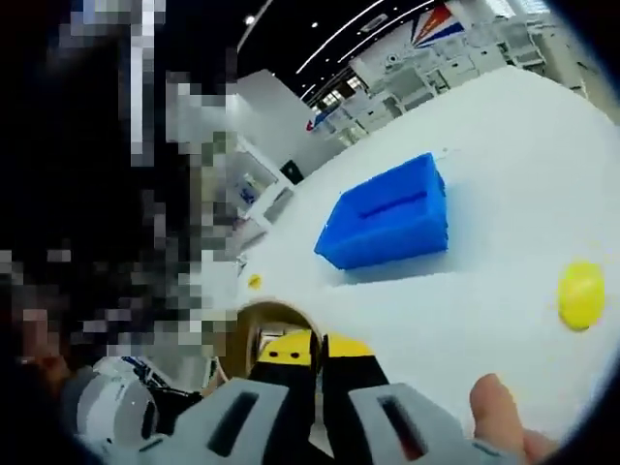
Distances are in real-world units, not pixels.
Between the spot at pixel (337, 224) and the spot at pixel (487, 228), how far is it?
about 0.286 meters
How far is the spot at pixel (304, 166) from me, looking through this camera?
about 2.813 meters
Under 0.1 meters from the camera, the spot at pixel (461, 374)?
nope
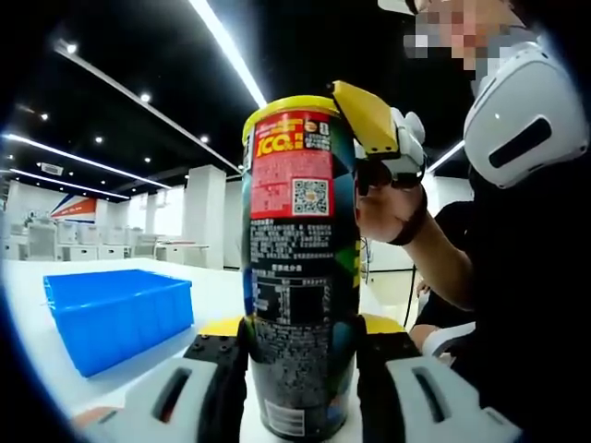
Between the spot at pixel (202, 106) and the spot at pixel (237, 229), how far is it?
about 3.301 meters
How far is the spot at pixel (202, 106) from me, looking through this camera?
about 2.313 meters
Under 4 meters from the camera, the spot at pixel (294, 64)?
yep
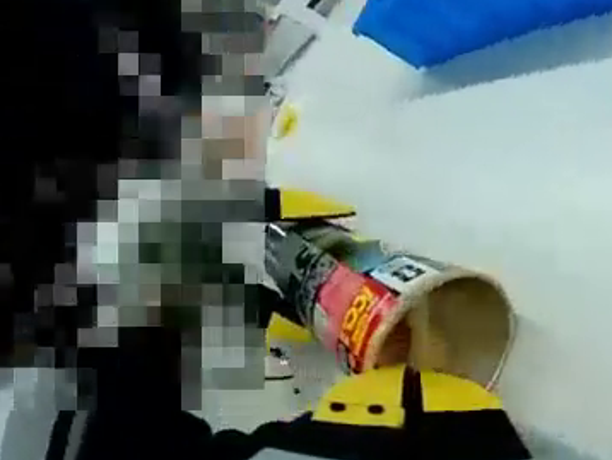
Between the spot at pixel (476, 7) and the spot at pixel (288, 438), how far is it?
about 0.232 meters
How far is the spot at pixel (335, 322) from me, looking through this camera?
about 0.138 meters
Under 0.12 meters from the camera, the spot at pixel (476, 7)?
nope
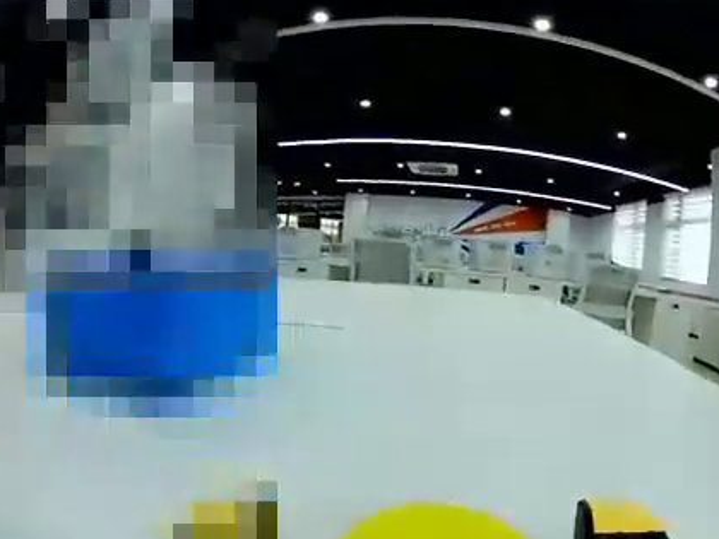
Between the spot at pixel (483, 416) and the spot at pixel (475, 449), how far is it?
about 0.045 meters
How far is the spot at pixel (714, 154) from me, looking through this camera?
about 2.436 meters
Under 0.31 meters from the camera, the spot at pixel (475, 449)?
yep
